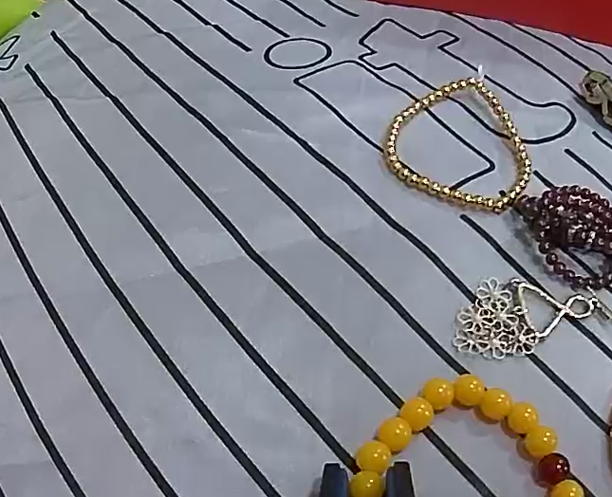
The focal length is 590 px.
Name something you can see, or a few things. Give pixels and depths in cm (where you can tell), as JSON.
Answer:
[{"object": "amber bracelet", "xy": [464, 472]}, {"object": "grey sheet", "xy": [61, 282], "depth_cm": 16.1}]

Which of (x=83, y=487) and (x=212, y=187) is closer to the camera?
(x=83, y=487)

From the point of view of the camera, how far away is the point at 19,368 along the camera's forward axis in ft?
0.47

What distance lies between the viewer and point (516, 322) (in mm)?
148

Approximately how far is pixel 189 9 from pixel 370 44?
0.291ft

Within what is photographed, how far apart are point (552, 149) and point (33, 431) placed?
0.19m

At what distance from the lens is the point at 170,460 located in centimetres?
12.8

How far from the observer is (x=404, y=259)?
6.40 inches

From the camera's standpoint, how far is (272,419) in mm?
134

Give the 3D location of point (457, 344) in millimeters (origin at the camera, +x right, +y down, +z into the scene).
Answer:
(39, 24, 145)

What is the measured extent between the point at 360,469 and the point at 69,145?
0.15 metres

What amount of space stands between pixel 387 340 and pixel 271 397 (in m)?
0.03

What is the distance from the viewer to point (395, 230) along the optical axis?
16.9cm

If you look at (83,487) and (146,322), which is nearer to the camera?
(83,487)

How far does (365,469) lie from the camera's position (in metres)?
0.12

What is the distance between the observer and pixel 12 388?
0.14 meters

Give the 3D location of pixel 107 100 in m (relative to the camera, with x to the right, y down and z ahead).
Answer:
(-0.077, -0.059, 0.213)

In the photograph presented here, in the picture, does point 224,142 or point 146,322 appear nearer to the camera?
point 146,322
